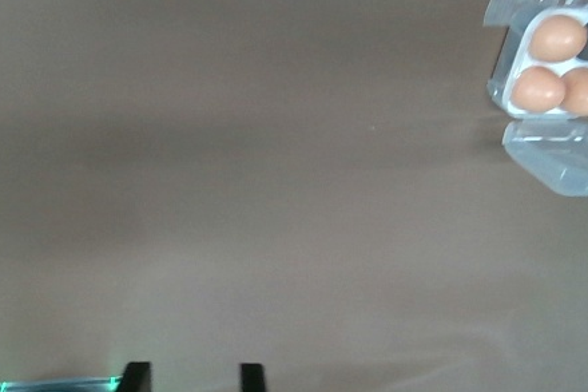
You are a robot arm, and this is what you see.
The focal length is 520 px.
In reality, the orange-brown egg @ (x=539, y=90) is 0.042 meters wide.
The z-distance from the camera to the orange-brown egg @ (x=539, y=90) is 0.452 meters.
